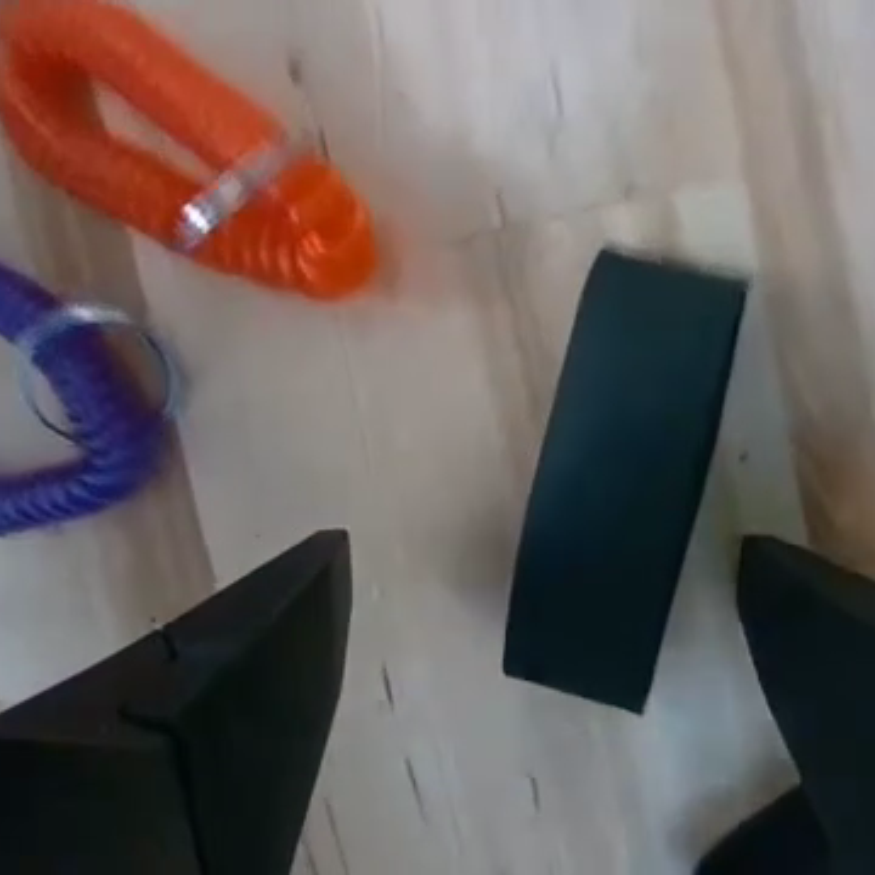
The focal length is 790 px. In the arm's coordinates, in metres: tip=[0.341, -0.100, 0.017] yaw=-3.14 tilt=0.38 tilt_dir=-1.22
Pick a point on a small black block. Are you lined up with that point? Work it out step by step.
Small black block: at (625, 477)
Spot straight below the gripper: (544, 581)
Error right in the image ≈ 0.011 m
Error up in the image ≈ 0.014 m
Image right, in the arm's axes = (cos(yaw), sin(yaw)) = (cos(-3.14), sin(-3.14)) = (-1.000, -0.002)
Image up, in the arm's axes = (-sin(yaw), cos(yaw)) = (0.002, -1.000)
Move = error right × image right + error up × image up = 0.011 × (-1.000, -0.002) + 0.014 × (0.002, -1.000) = (-0.011, -0.014) m
Goal = tip + move = (0.341, -0.100) + (-0.011, -0.014) = (0.330, -0.114) m
Distance to move = √((-0.011)² + (-0.014)²) = 0.018 m
Lined up (within 0.02 m)? 0.018 < 0.02, so yes
